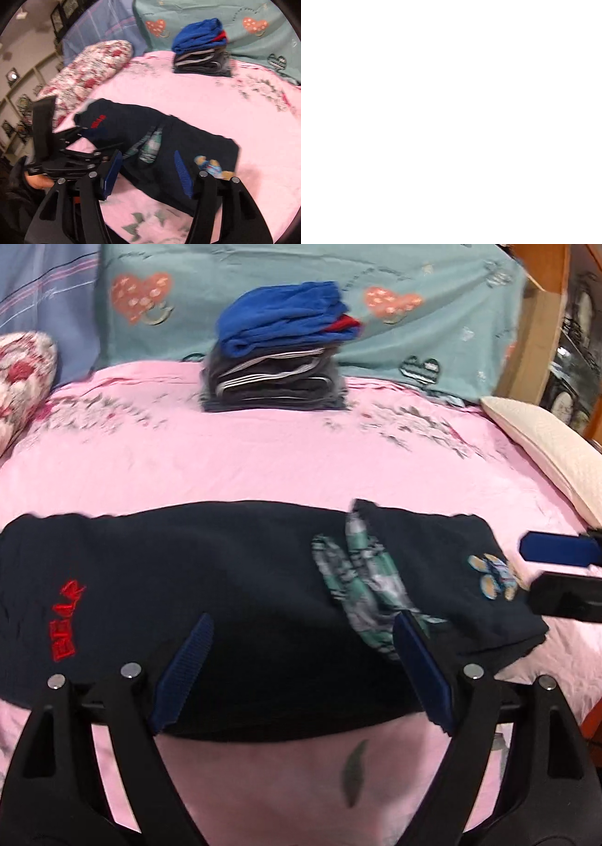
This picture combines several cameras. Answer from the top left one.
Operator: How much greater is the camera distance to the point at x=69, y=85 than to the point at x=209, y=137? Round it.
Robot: 28 cm.
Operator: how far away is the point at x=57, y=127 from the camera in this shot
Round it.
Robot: 42 cm.
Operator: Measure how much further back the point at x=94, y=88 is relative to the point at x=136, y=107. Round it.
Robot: 26 cm.
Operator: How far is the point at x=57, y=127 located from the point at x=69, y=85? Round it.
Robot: 23 cm.
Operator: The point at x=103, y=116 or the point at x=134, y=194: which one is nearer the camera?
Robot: The point at x=134, y=194.
